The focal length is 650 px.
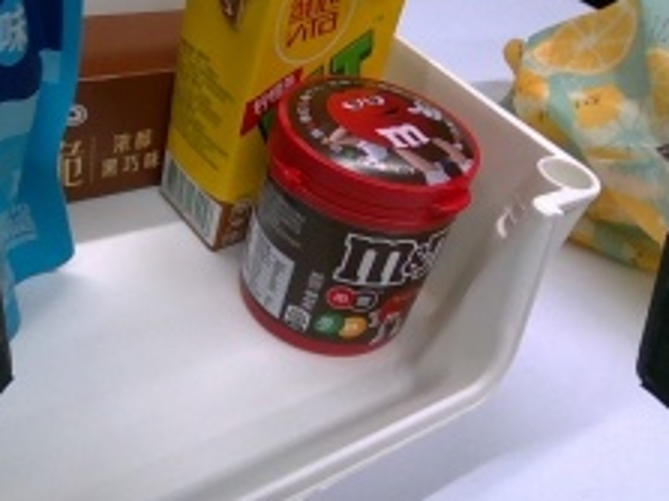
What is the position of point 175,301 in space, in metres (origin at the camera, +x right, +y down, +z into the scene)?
(-0.057, 0.018, 0.227)

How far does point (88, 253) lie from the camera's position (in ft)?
0.760

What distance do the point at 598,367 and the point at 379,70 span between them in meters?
0.143

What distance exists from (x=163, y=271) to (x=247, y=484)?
0.290ft

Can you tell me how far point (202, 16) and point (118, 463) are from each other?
0.140 metres

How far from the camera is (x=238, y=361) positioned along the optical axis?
216 millimetres

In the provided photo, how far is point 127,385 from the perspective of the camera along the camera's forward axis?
197mm

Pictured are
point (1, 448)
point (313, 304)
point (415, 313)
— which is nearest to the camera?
point (1, 448)

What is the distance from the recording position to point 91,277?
22.3 centimetres

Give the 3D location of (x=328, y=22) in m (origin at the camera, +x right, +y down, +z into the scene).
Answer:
(-0.002, -0.074, 0.211)

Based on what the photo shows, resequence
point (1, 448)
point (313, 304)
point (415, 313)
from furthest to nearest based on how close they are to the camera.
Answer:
point (415, 313) → point (313, 304) → point (1, 448)

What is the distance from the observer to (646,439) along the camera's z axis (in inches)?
9.46

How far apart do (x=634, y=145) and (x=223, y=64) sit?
0.542 ft

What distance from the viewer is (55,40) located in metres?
0.169

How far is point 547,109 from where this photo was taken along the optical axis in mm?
286

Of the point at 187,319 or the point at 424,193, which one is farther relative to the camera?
the point at 187,319

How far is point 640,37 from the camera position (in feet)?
0.923

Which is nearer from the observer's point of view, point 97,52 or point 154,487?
point 154,487

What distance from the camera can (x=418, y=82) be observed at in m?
0.240

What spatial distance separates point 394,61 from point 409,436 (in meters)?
0.138

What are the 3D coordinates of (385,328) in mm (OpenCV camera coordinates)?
(17, 27, 225)

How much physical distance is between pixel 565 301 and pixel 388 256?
0.123 meters

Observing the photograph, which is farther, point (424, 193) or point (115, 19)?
point (115, 19)
